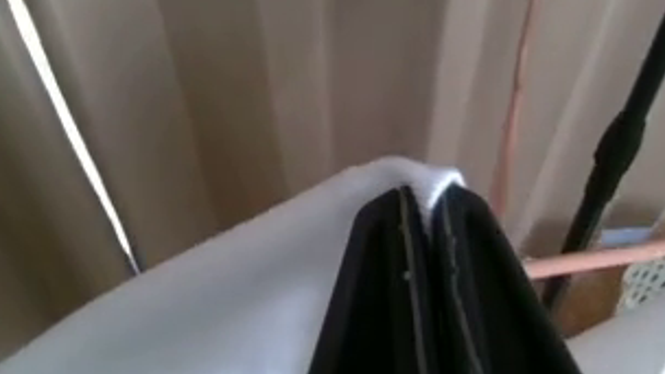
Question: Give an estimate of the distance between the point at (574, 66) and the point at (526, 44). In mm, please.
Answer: 110 millimetres

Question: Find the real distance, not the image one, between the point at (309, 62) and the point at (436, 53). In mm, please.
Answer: 152 millimetres

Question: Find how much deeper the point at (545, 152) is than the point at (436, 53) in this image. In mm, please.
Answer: 247 millimetres

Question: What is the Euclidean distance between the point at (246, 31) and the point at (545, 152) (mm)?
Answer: 553 millimetres

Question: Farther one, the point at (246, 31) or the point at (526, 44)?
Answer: the point at (526, 44)

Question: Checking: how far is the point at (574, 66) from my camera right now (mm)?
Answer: 924 millimetres

